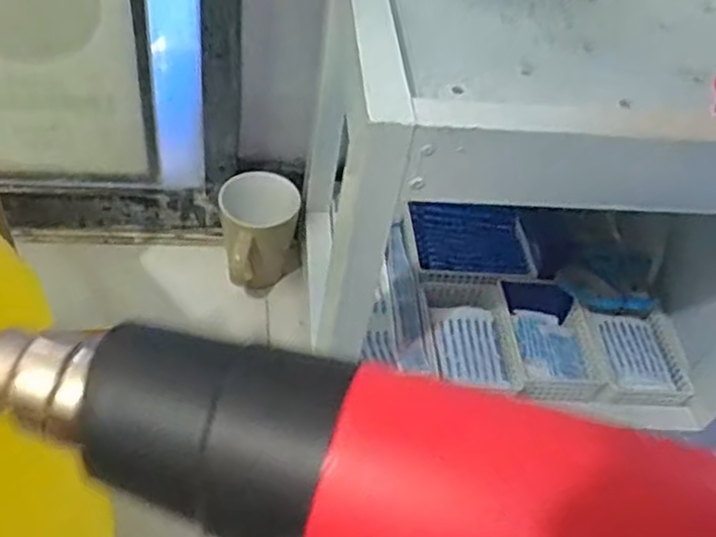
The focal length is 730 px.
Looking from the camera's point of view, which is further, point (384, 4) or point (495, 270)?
point (495, 270)

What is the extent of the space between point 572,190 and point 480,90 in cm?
9.2

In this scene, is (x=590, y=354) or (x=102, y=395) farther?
(x=590, y=354)

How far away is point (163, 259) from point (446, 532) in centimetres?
68.4

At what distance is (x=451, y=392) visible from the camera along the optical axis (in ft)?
0.712

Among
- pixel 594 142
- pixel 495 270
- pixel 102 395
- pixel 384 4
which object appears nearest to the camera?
pixel 102 395

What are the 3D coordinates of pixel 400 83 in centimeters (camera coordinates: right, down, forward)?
(2.1, -9.9, 42.4)

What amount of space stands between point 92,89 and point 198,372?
22.12 inches

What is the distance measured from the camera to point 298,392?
0.702 ft

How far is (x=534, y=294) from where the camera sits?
702 mm

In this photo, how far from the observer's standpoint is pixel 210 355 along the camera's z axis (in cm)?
21.1

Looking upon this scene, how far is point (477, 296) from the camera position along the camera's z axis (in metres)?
0.712

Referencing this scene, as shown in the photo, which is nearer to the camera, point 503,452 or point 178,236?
point 503,452

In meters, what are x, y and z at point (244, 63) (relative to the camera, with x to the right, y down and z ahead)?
(-0.114, -0.199, 0.747)

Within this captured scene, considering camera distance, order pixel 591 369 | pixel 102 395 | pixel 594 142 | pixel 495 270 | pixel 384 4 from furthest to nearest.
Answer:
pixel 495 270 → pixel 591 369 → pixel 384 4 → pixel 594 142 → pixel 102 395

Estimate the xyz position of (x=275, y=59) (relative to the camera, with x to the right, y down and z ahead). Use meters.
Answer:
(-0.083, -0.200, 0.738)

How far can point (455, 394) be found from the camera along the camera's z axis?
0.216 meters

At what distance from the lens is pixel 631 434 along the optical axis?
0.210 meters

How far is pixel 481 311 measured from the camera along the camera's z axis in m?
0.681

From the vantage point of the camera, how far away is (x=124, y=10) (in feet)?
2.107

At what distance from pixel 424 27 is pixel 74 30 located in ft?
1.037

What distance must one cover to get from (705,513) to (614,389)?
47.1 centimetres

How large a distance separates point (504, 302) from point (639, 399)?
143mm
